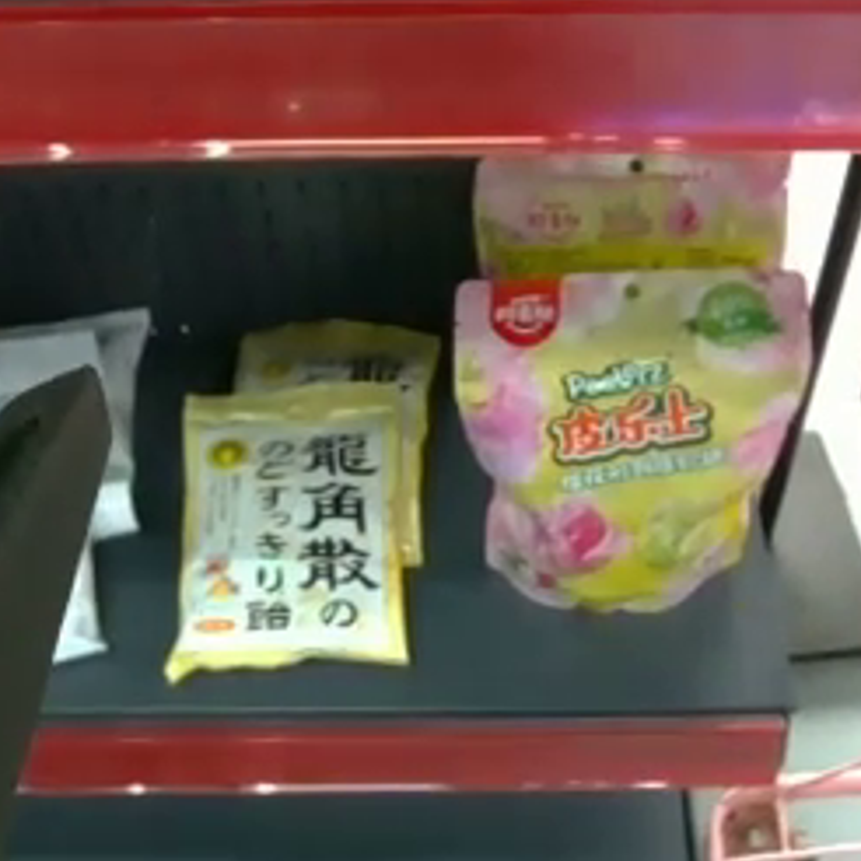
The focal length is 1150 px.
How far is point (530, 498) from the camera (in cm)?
60.3
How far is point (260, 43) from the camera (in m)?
0.289
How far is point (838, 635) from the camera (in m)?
1.220
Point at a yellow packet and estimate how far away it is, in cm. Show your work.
Position in the image: (292, 568)
Edge pixels: (182, 534), (392, 527)
Span in pixels = sqrt((392 - 182)^2 + (534 - 527)^2) = 210 px
Real span ≈ 12.2 cm
Distance = focal length * real span / span in pixels = 1150 * 12.2 / 210 = 66.8 cm
